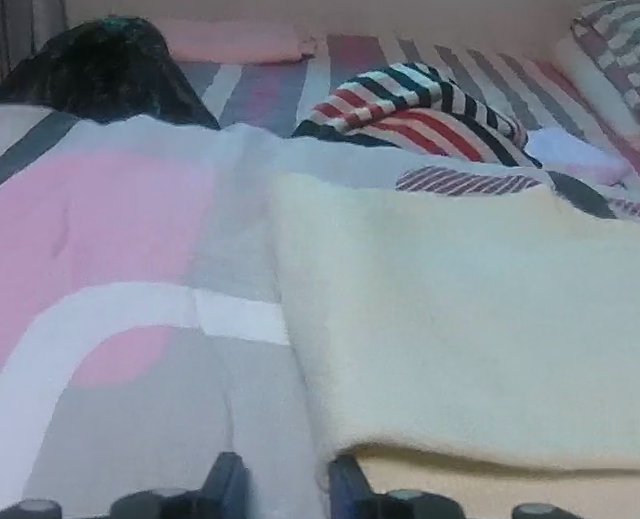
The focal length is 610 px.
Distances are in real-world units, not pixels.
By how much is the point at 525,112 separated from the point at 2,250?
48.76 inches

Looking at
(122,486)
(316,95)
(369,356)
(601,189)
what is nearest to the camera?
(122,486)

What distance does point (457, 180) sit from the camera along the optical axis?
1.072ft

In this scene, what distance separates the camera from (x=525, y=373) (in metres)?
0.197

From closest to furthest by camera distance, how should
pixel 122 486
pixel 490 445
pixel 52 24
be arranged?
pixel 122 486 → pixel 490 445 → pixel 52 24

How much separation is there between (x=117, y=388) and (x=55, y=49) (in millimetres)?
647

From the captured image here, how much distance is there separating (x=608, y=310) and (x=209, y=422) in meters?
0.170

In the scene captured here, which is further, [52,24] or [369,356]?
[52,24]

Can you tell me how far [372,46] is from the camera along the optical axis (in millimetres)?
1576

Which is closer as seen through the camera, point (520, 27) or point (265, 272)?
point (265, 272)

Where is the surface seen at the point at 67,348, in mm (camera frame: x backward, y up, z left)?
(-186, -28, 84)

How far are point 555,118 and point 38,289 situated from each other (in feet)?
4.161

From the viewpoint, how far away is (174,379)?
18.1cm

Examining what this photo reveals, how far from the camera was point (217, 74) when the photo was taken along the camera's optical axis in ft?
4.278

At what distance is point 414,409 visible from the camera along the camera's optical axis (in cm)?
17.4

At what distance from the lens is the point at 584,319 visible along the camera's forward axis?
22.7 cm

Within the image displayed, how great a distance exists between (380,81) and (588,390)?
0.690 m

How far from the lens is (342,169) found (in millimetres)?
322

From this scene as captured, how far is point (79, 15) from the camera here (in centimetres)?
159.9

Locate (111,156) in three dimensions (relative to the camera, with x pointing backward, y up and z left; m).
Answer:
(-0.307, 0.057, 0.110)

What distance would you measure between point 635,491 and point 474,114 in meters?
0.666

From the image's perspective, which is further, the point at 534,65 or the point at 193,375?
the point at 534,65

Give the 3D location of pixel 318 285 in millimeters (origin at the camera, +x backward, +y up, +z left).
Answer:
(-220, -10, 0)
